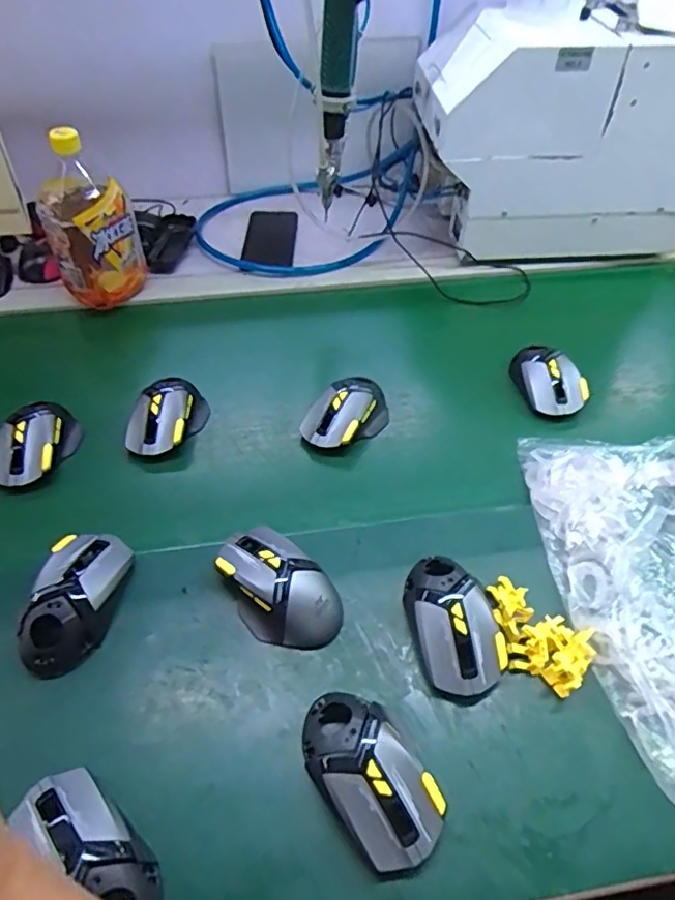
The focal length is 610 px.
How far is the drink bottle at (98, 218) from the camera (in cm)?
76.2
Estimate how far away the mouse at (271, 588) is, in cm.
51.1
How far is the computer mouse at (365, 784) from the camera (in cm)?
42.1
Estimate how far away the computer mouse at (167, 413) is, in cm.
65.7
